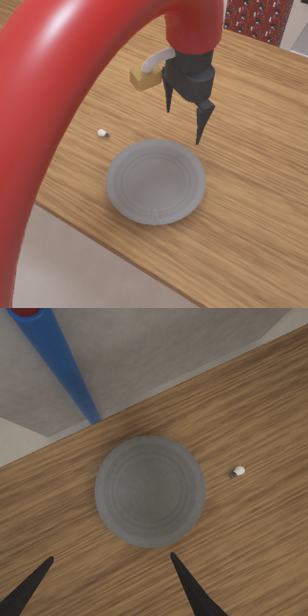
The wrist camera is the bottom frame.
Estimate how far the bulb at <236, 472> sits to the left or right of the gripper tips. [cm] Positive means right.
25.1
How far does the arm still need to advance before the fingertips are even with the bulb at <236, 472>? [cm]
24.5
